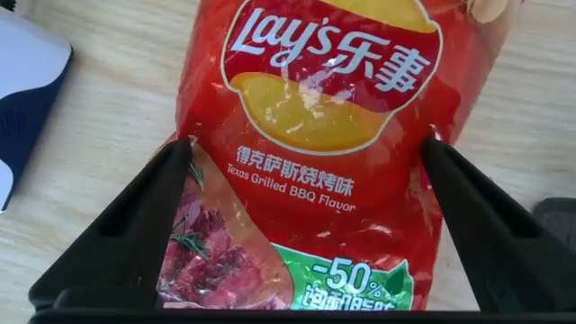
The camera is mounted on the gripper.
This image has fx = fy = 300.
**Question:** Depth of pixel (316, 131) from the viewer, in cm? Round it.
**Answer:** 11cm

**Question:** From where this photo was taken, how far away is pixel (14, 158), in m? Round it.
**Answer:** 0.17m

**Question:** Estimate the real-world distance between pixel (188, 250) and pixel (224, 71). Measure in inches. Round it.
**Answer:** 3in

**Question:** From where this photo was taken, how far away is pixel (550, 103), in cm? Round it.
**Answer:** 18cm

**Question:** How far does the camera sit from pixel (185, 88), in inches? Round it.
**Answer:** 5in

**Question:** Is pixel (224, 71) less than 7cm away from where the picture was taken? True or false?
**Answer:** false

